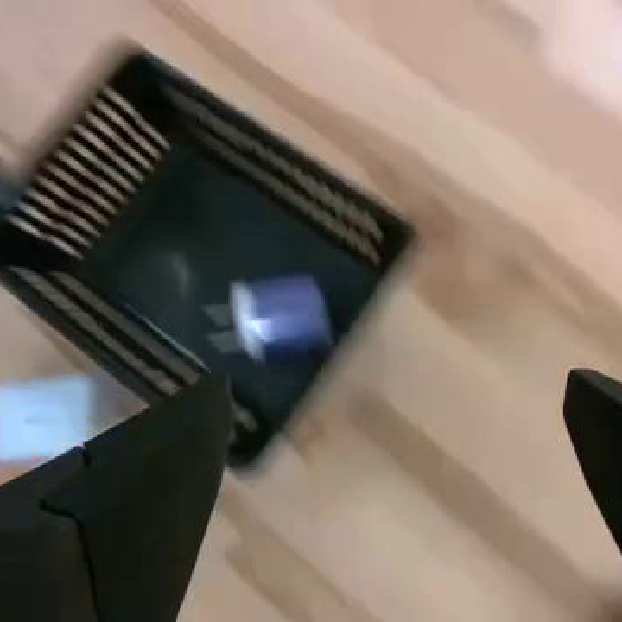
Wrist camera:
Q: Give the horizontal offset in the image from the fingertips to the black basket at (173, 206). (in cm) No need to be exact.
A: left: 10
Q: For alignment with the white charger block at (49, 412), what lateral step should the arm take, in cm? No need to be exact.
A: left: 15
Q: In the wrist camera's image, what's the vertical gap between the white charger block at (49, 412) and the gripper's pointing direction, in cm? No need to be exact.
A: down: 7
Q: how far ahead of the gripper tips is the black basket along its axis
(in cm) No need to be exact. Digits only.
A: 18
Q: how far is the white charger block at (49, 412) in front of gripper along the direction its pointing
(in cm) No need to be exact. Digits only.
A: 12
